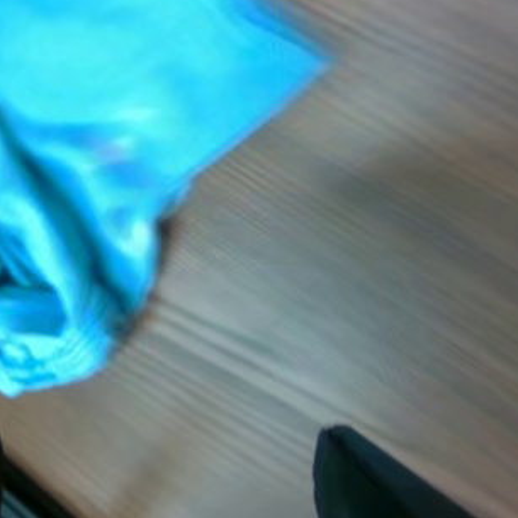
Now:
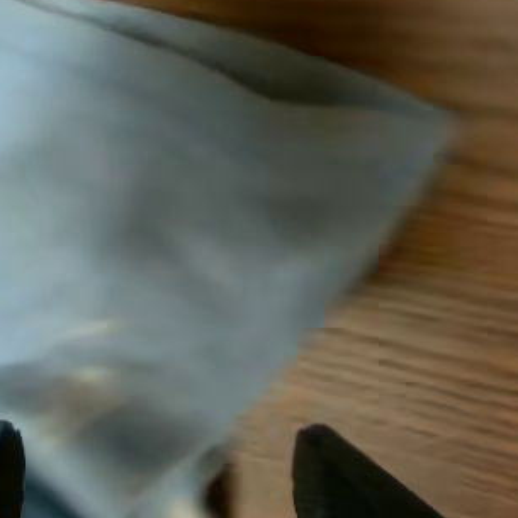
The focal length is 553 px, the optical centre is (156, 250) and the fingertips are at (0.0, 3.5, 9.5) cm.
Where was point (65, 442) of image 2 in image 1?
[95, 168]
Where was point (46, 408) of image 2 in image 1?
[91, 150]
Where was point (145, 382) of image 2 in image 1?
[147, 151]
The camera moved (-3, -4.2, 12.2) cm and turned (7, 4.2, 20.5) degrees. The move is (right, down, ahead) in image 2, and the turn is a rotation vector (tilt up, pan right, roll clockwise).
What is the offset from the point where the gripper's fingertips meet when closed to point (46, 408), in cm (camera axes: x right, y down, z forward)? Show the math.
Same point in image 1: (91, 150)
Lens distortion: small
Corrected for the turn = (91, 150) rotated by (-7, -4.2, -20.5) degrees = (32, 253)
Parallax in y = 253 − 408 = -155 px
Pixels from centre = 253 − 250 = 3 px
Depth = (focal length × move down − pixels from centre × move ahead) ÷ parallax = (553 × (-4.2) − 3 × 12.2) ÷ (-155) = (-2322.6 − 36.6) ÷ (-155) = -2359.2 ÷ (-155) = 15.2 cm
Right of the camera = (x − centre x) × depth ÷ focal length = (46 − 156) × 15.2 ÷ 553 = -3.0 cm
Down from the camera = (y − centre y) × depth ÷ focal length = (408 − 250) × 15.2 ÷ 553 = 4.3 cm
Offset = (right, down, depth) − fingertips = (-3.0, 4.3, 15.2) − (0.0, 3.5, 9.5) = (-3.0, 0.8, 5.7) cm
If I closed now, would that point be between the fingertips? no
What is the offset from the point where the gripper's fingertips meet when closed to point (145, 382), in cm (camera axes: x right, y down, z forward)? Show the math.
Same point in image 1: (147, 151)
Lens distortion: small
Corrected for the turn = (147, 151) rotated by (-7, -4.2, -20.5) degrees = (86, 234)
Parallax in y = 234 − 382 = -148 px
Pixels from centre = 234 − 250 = -16 px
Depth = (focal length × move down − pixels from centre × move ahead) ÷ parallax = (553 × (-4.2) − (-16) × 12.2) ÷ (-148) = (-2322.6 − (-195.2)) ÷ (-148) = -2127.4 ÷ (-148) = 14.4 cm
Right of the camera = (x − centre x) × depth ÷ focal length = (145 − 156) × 14.4 ÷ 553 = -0.3 cm
Down from the camera = (y − centre y) × depth ÷ focal length = (382 − 250) × 14.4 ÷ 553 = 3.4 cm
Offset = (right, down, depth) − fingertips = (-0.3, 3.4, 14.4) − (0.0, 3.5, 9.5) = (-0.3, -0.1, 4.9) cm
If I closed now, would that point be between the fingertips? no
